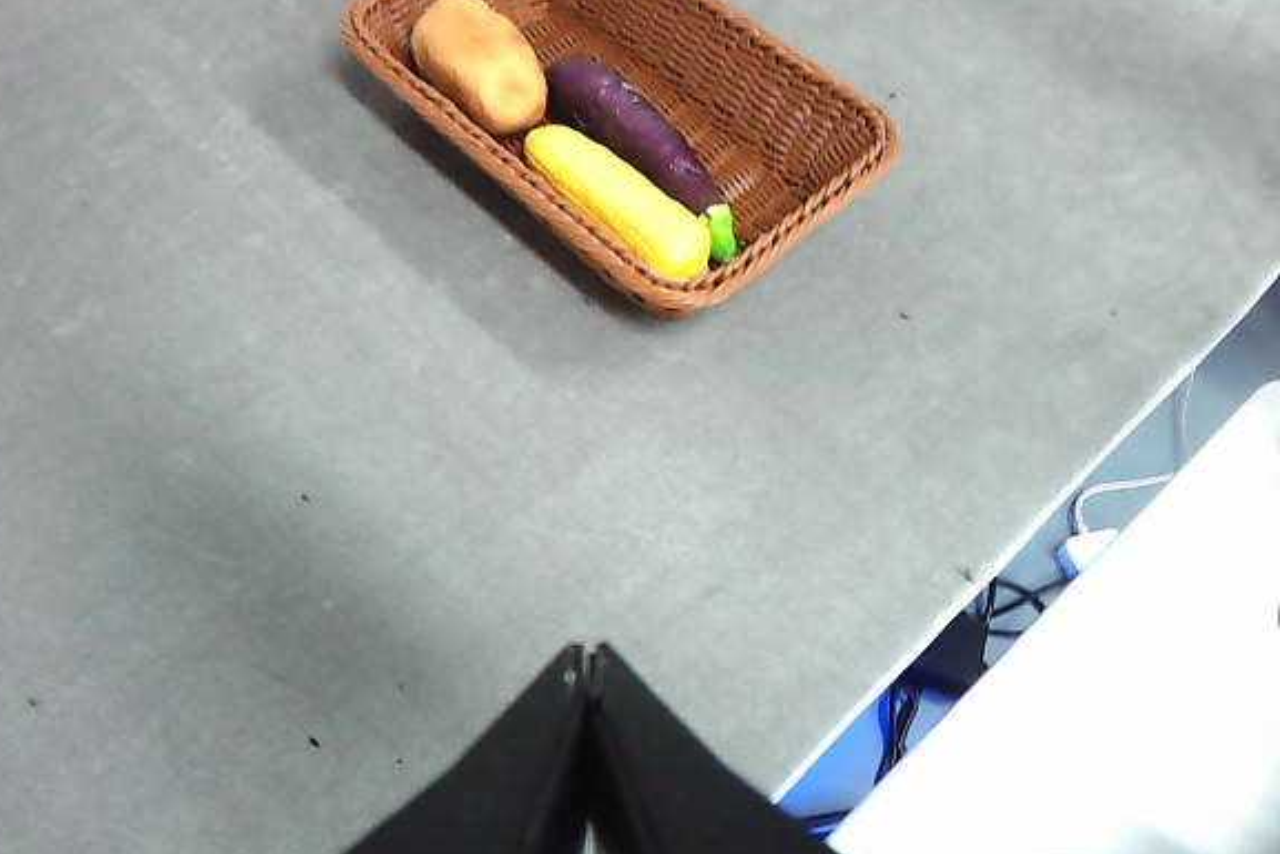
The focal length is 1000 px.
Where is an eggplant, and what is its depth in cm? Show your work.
Pixel: (593, 94)
Opposite edges: (636, 168), (674, 127)
Apparent size = √((674 − 636)² + (168 − 127)²) = 56 px
True size ≈ 3.1 cm
Distance = focal length × true size / apparent size = 1000 × 3.1 / 56 = 55.4 cm
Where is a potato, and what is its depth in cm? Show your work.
Pixel: (473, 52)
Opposite edges: (424, 11), (543, 115)
Apparent size = √((543 − 424)² + (115 − 11)²) = 158 px
True size ≈ 9.3 cm
Distance = focal length × true size / apparent size = 1000 × 9.3 / 158 = 58.9 cm
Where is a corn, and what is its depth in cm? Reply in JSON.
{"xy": [582, 167], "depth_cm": 54.6}
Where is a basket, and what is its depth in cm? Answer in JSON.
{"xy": [788, 138], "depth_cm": 59.2}
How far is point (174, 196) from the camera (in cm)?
58.0
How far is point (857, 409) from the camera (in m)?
0.53
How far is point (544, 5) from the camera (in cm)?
65.9
